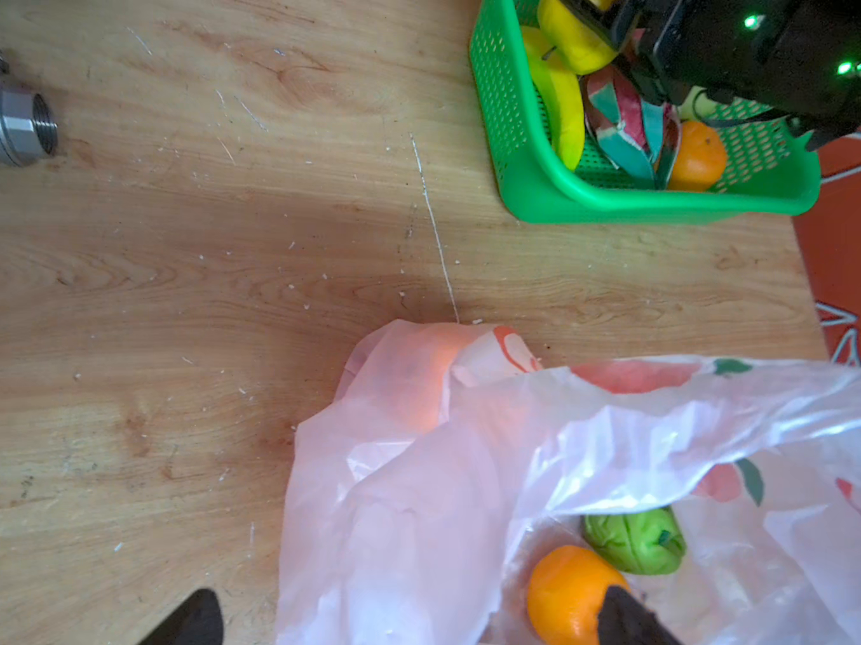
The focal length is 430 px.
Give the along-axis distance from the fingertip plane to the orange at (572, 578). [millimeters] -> 124mm.
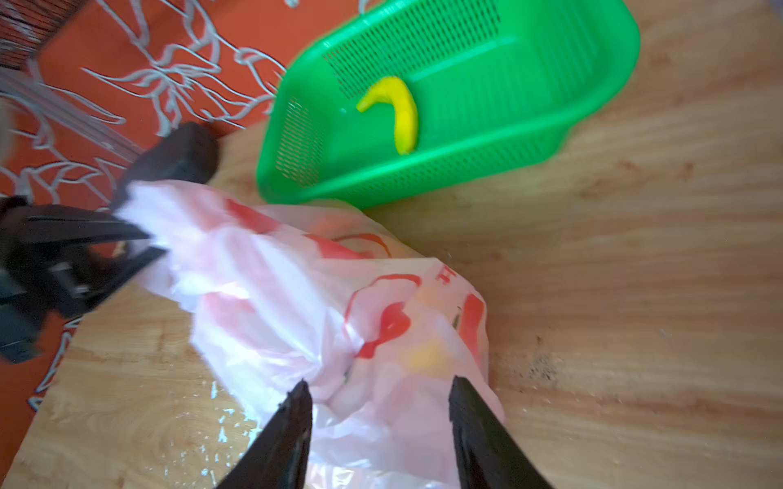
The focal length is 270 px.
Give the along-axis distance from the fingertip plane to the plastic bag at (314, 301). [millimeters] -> 46mm.
